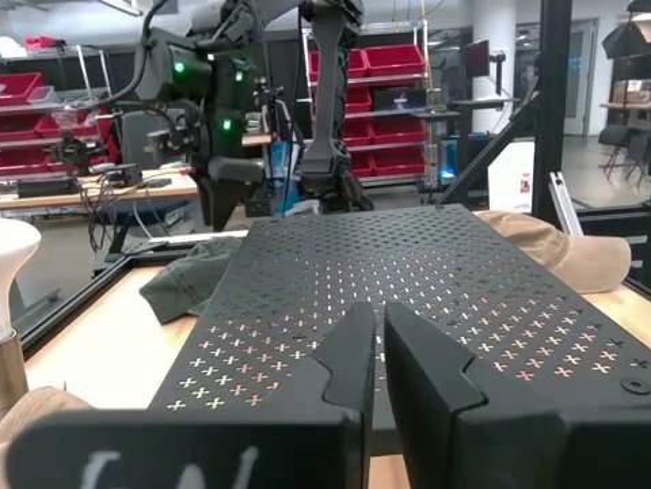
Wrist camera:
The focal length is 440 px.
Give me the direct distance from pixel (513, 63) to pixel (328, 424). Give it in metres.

about 4.221 metres

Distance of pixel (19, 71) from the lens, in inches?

about 188.6 inches

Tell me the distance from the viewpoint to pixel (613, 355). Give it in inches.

about 7.2 inches

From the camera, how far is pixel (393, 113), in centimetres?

about 445.9 centimetres

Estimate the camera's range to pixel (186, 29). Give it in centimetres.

about 54.4 centimetres

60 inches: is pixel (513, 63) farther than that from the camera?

yep

